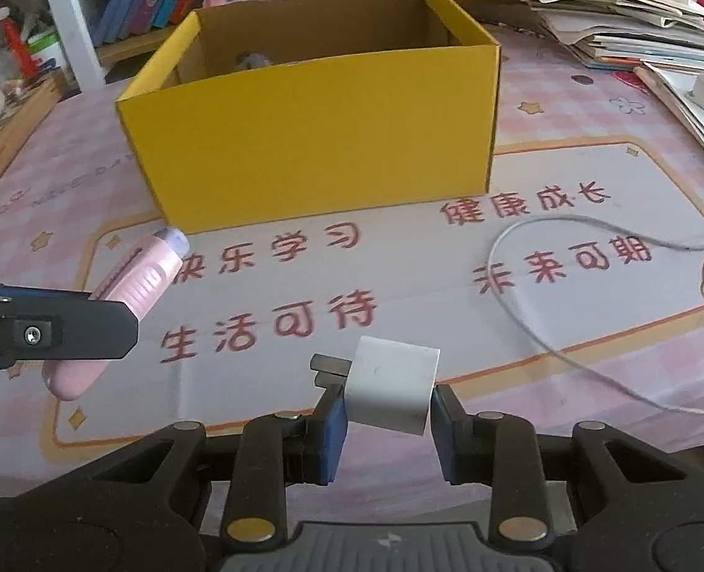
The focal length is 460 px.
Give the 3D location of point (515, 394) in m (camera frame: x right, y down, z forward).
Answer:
(0.085, 0.057, 0.229)

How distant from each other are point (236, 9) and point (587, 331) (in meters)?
0.419

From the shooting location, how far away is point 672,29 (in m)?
0.423

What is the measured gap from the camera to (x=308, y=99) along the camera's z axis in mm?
261

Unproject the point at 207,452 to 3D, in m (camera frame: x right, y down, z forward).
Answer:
(-0.030, 0.034, 0.088)

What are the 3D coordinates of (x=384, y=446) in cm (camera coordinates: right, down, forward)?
(1.5, 7.9, 21.9)

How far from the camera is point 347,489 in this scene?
0.214 m

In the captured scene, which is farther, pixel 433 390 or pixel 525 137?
pixel 525 137

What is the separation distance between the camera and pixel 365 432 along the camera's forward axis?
22.5 centimetres

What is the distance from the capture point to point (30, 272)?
1.106 ft

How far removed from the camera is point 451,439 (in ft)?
0.332

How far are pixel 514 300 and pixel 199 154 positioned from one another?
0.721 ft

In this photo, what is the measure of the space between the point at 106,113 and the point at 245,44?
0.246 metres

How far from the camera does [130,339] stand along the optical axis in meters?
0.140

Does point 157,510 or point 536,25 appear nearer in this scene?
point 157,510

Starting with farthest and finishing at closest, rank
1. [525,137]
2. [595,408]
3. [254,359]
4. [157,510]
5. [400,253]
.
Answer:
[525,137]
[400,253]
[254,359]
[595,408]
[157,510]

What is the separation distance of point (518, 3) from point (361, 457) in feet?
2.313

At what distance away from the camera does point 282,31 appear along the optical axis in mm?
413

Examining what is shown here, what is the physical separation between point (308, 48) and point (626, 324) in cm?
38.8

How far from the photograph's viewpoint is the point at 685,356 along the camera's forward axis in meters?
0.225

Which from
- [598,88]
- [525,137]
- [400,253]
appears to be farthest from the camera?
[598,88]

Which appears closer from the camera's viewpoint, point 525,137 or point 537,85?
point 525,137

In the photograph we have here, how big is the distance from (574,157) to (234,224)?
286mm
